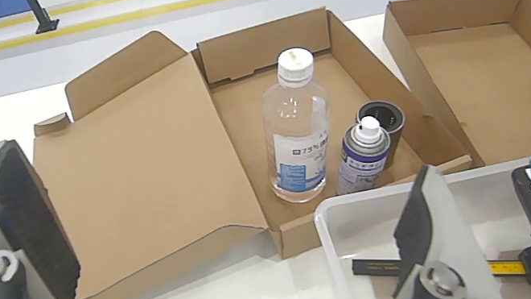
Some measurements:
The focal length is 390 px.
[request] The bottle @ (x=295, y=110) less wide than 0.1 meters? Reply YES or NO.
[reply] YES
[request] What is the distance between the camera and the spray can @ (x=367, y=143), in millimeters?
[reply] Approximately 363 millimeters.
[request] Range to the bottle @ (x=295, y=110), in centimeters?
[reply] 35.1 centimeters or so.
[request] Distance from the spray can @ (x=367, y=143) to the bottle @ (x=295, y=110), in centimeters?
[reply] Approximately 7.7 centimeters.
